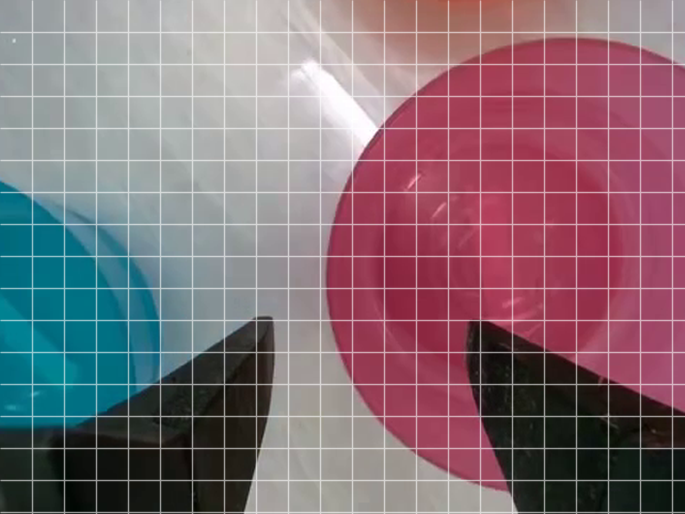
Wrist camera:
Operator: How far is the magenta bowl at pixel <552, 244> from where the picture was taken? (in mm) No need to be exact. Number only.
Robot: 173
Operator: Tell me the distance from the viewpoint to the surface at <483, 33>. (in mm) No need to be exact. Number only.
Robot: 172
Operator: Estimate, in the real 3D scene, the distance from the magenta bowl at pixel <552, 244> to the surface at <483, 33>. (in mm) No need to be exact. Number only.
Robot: 83
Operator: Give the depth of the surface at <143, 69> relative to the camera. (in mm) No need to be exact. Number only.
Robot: 168
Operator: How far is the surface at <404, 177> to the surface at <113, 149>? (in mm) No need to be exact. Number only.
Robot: 110
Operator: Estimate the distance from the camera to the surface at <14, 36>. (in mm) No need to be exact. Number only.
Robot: 165
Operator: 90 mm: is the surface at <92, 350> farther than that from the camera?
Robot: Yep
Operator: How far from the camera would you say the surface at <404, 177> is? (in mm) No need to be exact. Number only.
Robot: 171
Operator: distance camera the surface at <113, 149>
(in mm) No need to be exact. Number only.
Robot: 171
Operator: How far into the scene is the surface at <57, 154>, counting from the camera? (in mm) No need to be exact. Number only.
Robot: 170
